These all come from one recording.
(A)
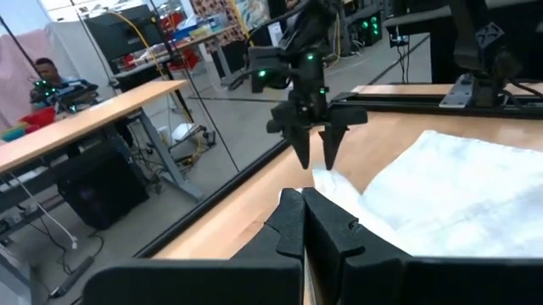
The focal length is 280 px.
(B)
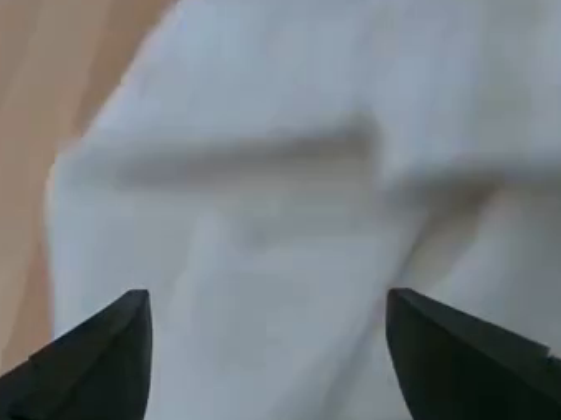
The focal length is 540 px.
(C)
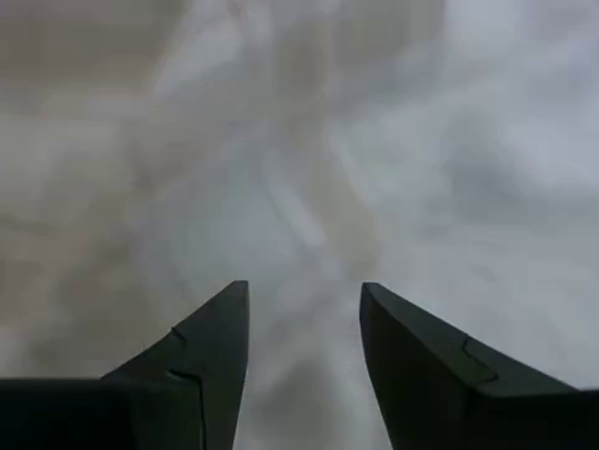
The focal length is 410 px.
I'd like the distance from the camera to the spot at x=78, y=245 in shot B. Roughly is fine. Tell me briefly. I'd say 0.2 meters.
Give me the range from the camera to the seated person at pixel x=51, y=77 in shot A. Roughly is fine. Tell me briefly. Somewhere near 2.8 meters.
